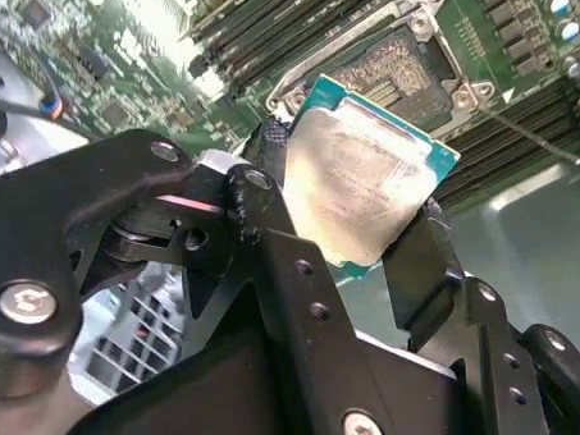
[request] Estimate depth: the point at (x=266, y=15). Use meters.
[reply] roughly 0.239 meters
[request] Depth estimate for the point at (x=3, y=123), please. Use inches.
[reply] roughly 10.6 inches
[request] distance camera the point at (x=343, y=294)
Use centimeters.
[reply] roughly 32.0 centimeters
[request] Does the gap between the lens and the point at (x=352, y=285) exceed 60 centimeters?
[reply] nope
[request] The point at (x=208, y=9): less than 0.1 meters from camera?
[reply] nope
